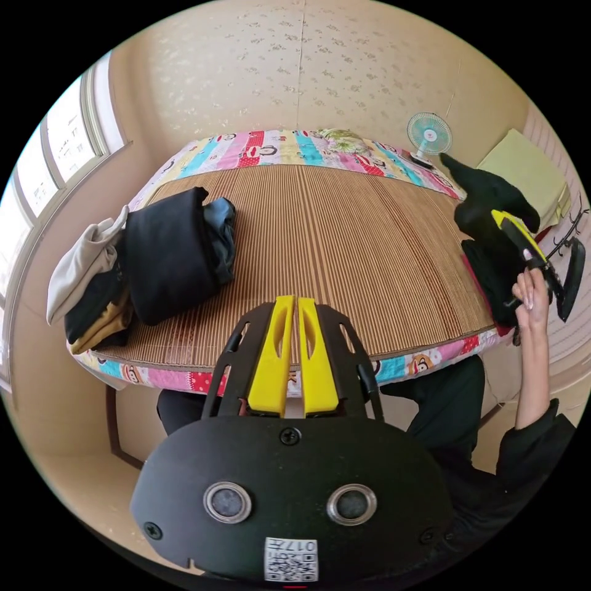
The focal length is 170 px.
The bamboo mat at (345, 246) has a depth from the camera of 43 centimeters.
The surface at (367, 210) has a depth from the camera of 51 centimeters.
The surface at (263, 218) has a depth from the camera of 46 centimeters.
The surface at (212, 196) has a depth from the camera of 51 centimeters.
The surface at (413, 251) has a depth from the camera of 45 centimeters.
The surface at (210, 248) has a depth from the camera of 32 centimeters.
